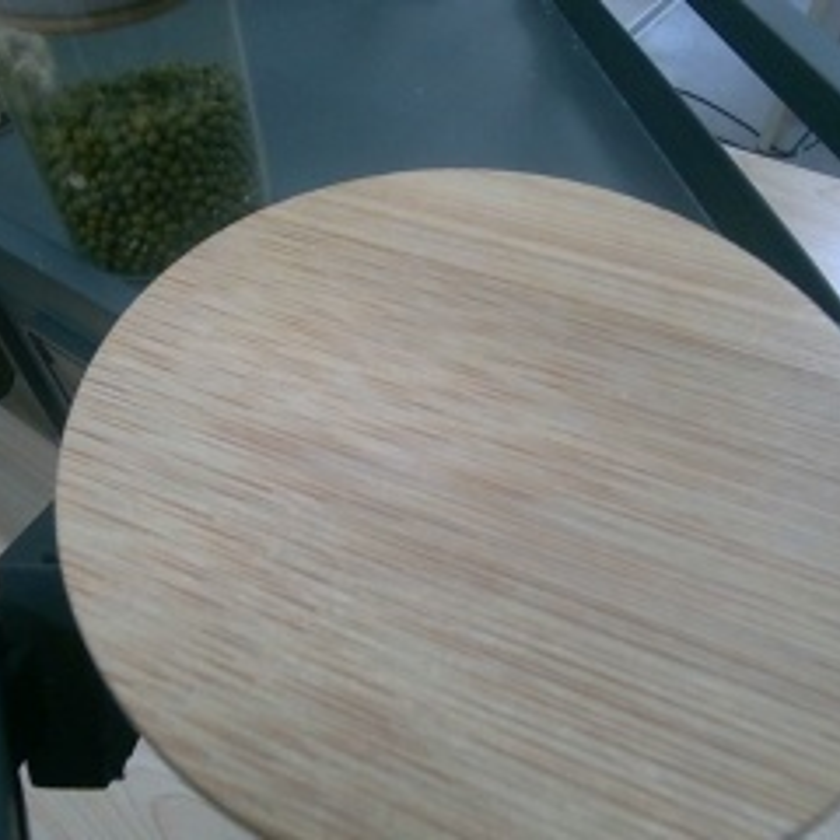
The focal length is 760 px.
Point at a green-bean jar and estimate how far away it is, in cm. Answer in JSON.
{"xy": [120, 71], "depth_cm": 17.8}
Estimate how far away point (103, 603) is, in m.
0.063
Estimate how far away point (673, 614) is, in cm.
6.1
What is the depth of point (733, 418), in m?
0.071
